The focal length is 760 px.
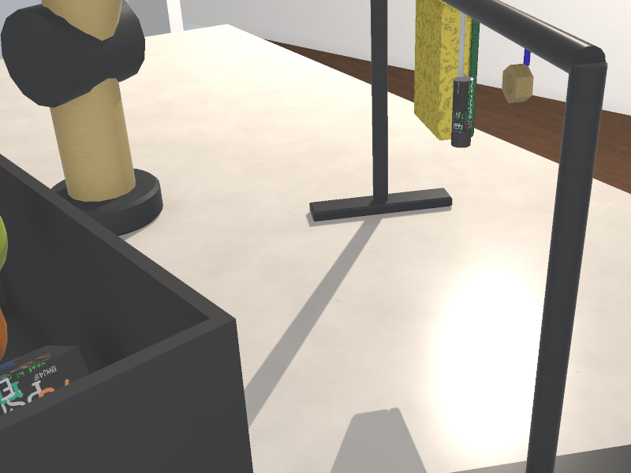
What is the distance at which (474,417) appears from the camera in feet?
1.807

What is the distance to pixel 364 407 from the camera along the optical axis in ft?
1.856

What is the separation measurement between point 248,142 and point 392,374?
1.852 feet

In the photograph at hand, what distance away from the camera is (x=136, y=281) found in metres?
0.435

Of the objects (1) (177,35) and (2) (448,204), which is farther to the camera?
(1) (177,35)

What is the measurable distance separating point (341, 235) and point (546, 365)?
401 millimetres

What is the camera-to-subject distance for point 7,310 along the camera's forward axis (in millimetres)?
705

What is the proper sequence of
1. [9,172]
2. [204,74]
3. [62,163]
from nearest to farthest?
[9,172]
[62,163]
[204,74]

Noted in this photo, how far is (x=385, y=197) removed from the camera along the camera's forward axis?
2.801ft

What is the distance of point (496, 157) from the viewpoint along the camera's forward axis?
99.0 cm

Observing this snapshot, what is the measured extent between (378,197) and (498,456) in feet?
1.287

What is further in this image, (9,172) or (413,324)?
(413,324)

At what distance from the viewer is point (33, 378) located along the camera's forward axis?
45.8 cm

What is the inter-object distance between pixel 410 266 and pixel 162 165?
0.423 m

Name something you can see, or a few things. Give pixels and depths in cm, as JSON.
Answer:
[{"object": "sponge", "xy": [441, 63], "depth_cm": 58.5}, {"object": "battery", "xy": [462, 111], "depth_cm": 54.3}, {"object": "nut", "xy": [517, 83], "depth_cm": 42.4}]

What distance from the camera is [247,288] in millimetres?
727

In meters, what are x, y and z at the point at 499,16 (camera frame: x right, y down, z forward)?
(0.108, -0.128, 0.443)

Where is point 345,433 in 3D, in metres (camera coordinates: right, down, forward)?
(0.022, 0.141, 0.543)
